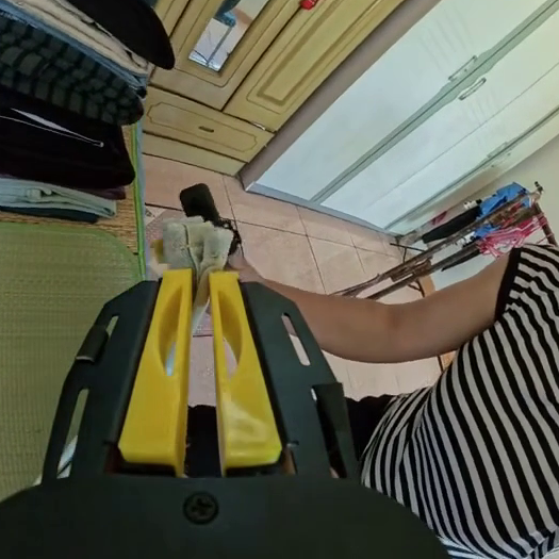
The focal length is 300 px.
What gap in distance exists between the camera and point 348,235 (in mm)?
2648

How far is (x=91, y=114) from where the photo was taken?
13.32 inches

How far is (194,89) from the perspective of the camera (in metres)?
1.142

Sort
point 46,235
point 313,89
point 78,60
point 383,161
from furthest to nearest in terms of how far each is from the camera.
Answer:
point 383,161
point 313,89
point 46,235
point 78,60

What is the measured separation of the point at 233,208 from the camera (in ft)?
5.682

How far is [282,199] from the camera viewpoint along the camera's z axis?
6.912ft

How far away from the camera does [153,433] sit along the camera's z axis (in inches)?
2.39

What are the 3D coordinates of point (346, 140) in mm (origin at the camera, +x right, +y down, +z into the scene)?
(425, -808, 1670)

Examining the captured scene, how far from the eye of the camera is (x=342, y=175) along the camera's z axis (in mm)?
2021

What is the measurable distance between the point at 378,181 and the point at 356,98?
96.0 cm

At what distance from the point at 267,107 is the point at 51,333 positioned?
1.418m

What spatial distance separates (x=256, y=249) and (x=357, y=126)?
91.7cm

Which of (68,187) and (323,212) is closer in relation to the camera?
(68,187)

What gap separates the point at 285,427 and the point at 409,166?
8.042ft

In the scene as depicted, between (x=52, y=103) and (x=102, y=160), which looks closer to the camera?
(x=52, y=103)

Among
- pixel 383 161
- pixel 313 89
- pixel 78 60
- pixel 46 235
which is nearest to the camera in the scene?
pixel 78 60

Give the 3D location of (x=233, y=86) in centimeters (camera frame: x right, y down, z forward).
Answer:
(-16.5, -87.4, 119.1)

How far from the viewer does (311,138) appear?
158.0cm

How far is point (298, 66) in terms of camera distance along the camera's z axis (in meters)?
1.186

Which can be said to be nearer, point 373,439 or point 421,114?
point 373,439

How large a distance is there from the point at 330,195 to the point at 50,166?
81.34 inches

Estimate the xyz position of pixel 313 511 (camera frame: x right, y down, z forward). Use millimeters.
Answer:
(9, 44, 48)

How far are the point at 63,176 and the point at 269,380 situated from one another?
1.702 ft
